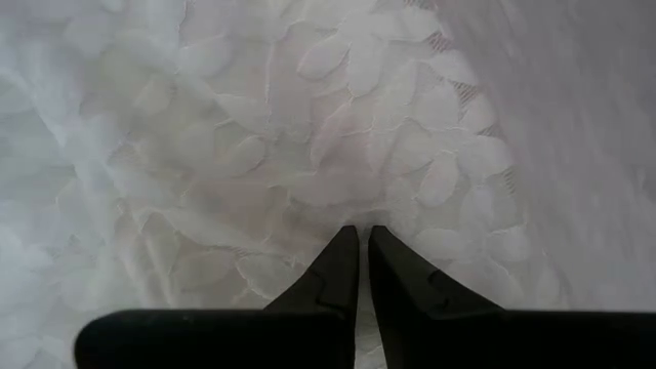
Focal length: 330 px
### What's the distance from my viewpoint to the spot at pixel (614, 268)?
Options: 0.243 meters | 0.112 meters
0.112 meters

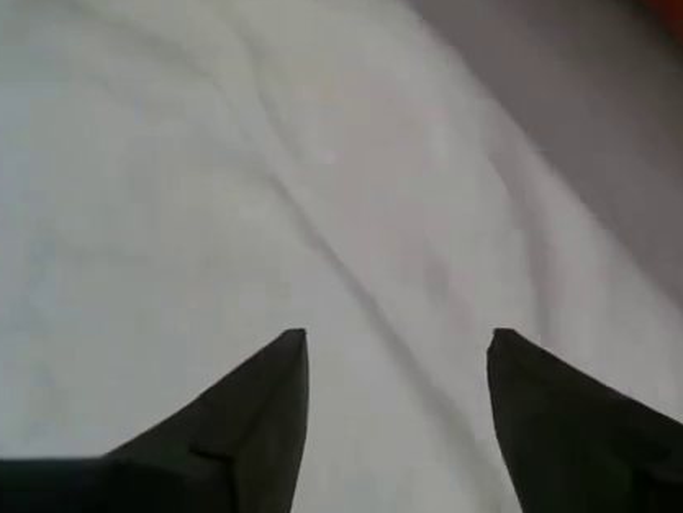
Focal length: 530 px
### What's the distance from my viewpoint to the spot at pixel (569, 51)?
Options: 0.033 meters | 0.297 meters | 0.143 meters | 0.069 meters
0.297 meters

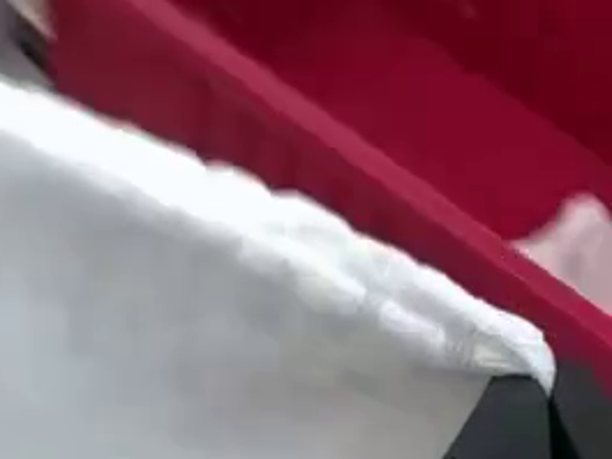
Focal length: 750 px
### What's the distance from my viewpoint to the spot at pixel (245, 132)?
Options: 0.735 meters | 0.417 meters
0.417 meters

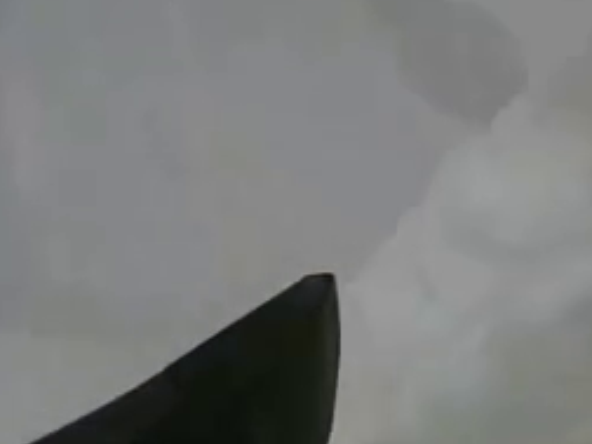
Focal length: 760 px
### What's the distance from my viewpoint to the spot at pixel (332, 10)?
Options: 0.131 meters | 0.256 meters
0.256 meters

